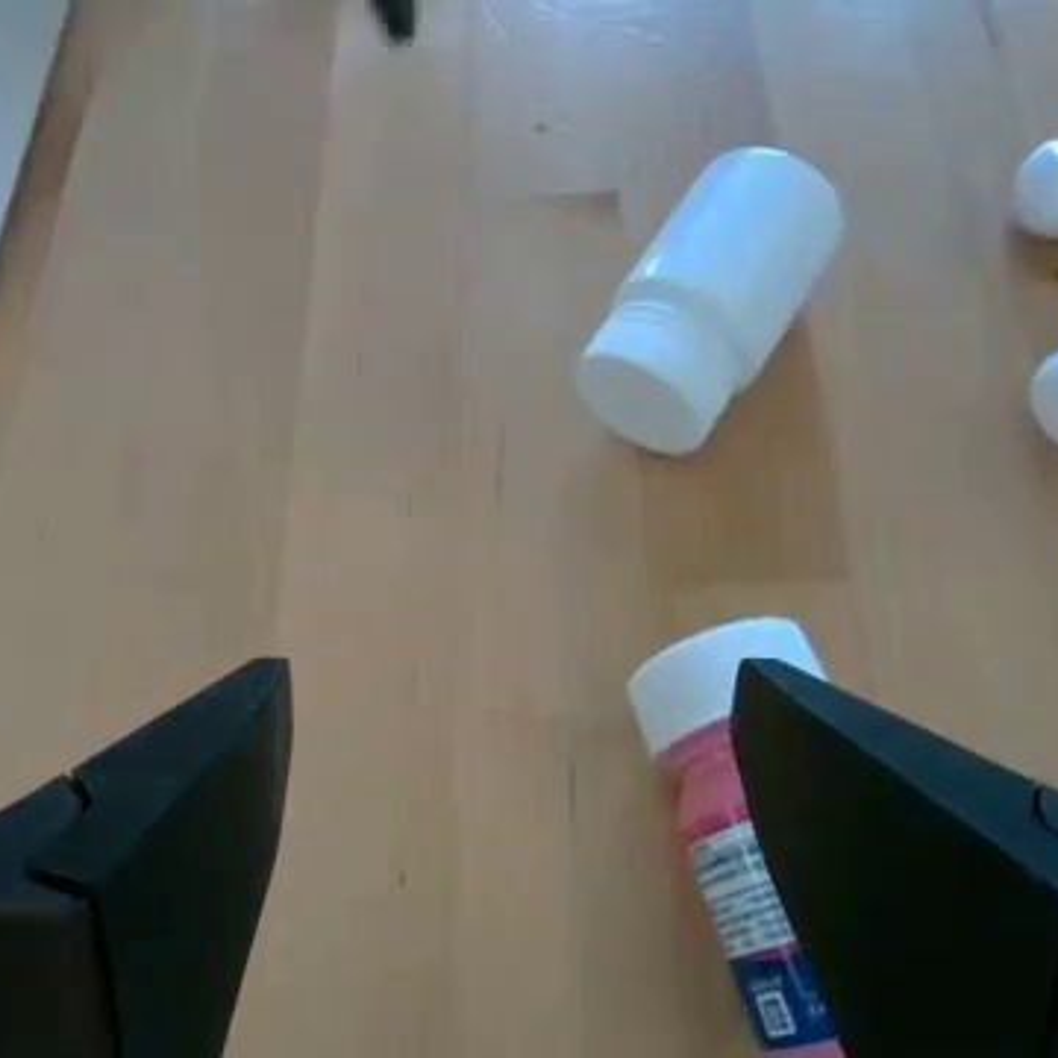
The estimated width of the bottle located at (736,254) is 4.0 cm.
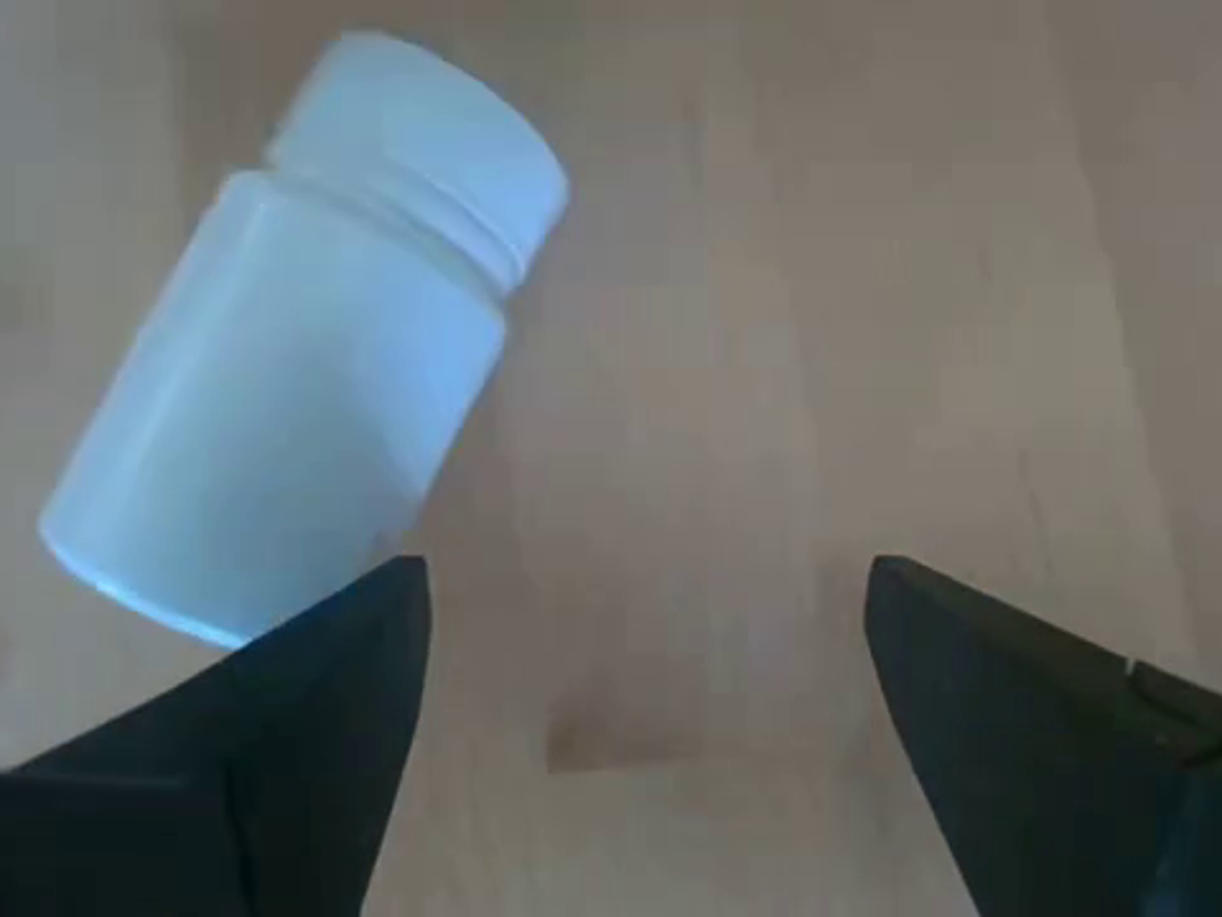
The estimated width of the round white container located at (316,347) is 3.9 cm.
